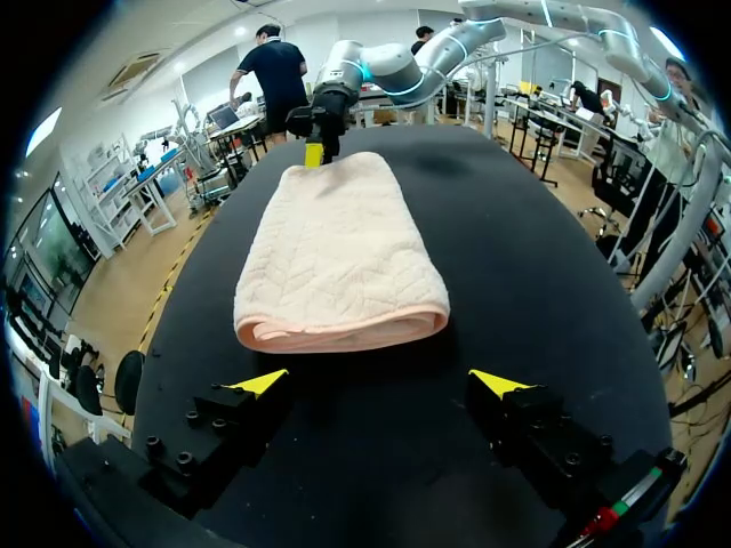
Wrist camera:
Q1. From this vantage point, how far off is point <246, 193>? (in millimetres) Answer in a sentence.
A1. Point <246, 193> lies at roughly 441mm from the camera.

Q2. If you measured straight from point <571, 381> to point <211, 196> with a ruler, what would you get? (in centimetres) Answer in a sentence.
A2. The straight-line distance between point <571, 381> and point <211, 196> is 274.8cm.

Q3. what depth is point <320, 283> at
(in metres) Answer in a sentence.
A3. Point <320, 283> sits 0.206m from the camera.

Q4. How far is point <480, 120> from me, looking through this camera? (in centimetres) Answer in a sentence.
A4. In this image, the depth of point <480, 120> is roughly 269.0cm.

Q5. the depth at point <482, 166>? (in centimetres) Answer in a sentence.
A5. The distance between the lens and point <482, 166> is 42.7cm.

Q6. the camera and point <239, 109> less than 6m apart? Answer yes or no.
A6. yes

